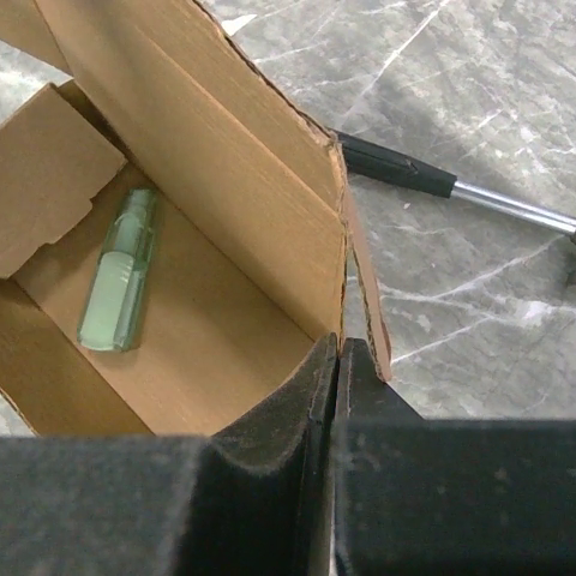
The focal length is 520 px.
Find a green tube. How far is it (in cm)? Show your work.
Pixel: (109, 323)
Opposite edges: (103, 351), (139, 189)
Apparent size = √((139 − 103)² + (351 − 189)²) = 166 px
True size ≈ 8.4 cm
Depth = focal length × true size / apparent size = 520 × 8.4 / 166 = 26.3 cm
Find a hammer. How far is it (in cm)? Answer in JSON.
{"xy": [375, 161], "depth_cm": 26.9}
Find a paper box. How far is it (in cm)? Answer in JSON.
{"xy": [169, 119], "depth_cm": 17.3}
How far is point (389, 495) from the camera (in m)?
0.031
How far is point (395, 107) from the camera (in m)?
0.287
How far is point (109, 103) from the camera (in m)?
0.225
